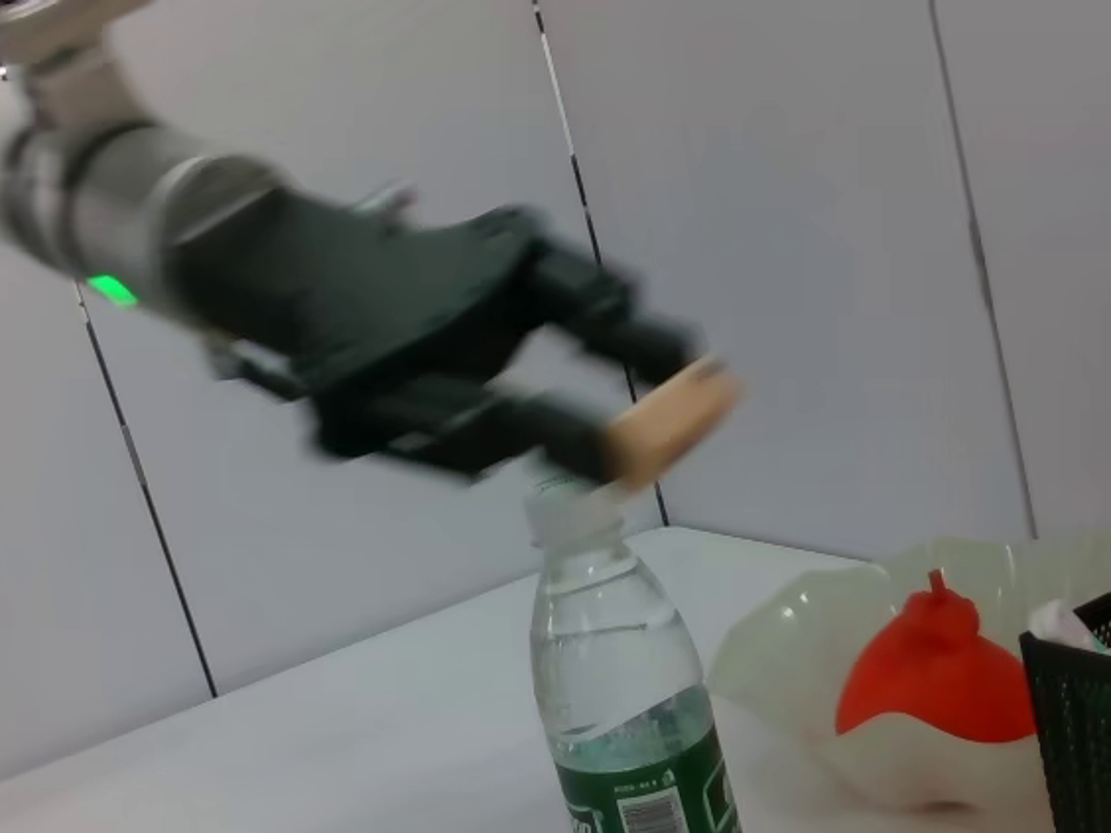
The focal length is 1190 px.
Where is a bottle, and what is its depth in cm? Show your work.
Location: (619, 674)
Edges: (549, 738), (707, 699)
Size in the image = √((707 − 549)² + (738 − 699)²) = 163 px
True size ≈ 5.7 cm
Depth = focal length × true size ÷ size in the image = 1190 × 5.7 ÷ 163 = 41.6 cm
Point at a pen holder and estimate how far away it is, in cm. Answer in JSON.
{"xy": [1068, 678], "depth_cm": 34.3}
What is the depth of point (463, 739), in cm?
68.9
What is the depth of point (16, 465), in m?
0.841
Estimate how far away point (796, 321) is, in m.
0.790
